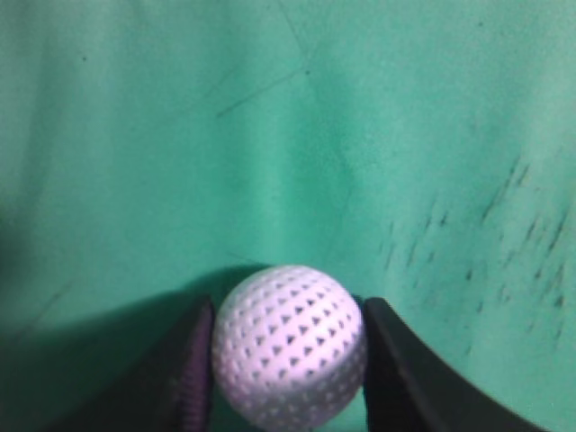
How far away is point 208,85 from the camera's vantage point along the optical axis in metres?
0.128

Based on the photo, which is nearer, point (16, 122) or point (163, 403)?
point (163, 403)

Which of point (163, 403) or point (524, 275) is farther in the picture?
point (524, 275)

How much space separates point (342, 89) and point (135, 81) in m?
0.060

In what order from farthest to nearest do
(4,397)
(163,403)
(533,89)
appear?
1. (4,397)
2. (533,89)
3. (163,403)

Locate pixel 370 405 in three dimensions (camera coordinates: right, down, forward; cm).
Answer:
(1.8, 4.7, 10.2)

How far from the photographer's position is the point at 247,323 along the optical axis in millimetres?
102

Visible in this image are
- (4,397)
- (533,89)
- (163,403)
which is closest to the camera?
(163,403)

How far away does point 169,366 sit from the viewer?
0.081m

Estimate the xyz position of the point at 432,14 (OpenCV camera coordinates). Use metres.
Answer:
(0.039, -0.051, 0.123)

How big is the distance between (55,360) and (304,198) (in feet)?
0.314

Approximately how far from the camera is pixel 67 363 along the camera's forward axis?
0.467 feet

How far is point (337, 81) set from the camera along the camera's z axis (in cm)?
12.6

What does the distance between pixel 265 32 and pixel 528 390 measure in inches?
5.24

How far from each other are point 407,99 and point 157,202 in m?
0.079

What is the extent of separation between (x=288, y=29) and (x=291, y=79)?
1.4 centimetres

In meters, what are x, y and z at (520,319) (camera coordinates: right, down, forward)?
(0.069, 0.036, 0.134)

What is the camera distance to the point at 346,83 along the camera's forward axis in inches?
4.96

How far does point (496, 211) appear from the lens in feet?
0.425

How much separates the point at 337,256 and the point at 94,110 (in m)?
0.083

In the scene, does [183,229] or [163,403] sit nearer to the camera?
[163,403]

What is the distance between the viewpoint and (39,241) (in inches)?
5.39

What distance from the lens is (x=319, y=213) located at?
131 mm
